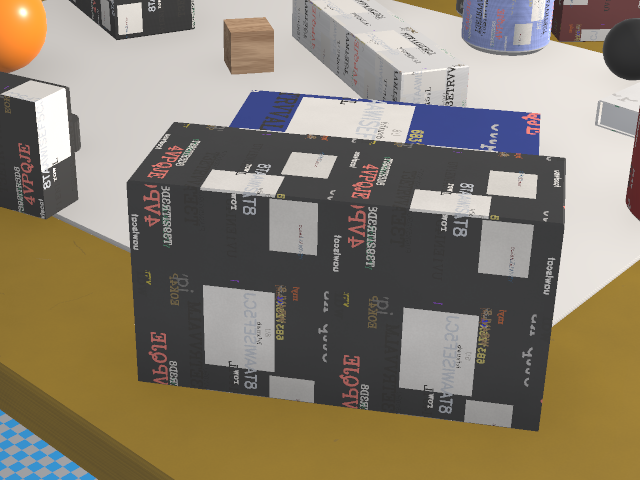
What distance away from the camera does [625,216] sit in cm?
66.2

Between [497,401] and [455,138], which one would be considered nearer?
[497,401]

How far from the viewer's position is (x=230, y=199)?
470mm

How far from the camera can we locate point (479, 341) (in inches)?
18.83

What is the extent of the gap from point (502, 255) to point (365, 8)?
0.438 metres

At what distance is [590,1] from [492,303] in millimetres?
514

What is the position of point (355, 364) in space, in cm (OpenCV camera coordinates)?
(1.4, 5.0, 49.4)

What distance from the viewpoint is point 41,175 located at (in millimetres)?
632

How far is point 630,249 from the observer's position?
0.629 meters

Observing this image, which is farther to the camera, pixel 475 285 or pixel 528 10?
pixel 528 10

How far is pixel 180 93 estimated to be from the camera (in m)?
0.813

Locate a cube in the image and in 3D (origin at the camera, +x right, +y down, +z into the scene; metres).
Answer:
(248, 45), at (-0.049, -0.134, 0.840)

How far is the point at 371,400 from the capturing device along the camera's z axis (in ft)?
1.642

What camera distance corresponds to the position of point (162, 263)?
19.25 inches

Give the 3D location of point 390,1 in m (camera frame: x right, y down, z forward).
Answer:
(0.058, -0.198, 1.009)

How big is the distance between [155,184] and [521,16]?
475 mm

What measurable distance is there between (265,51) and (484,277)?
41.9 centimetres

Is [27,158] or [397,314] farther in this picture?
[27,158]
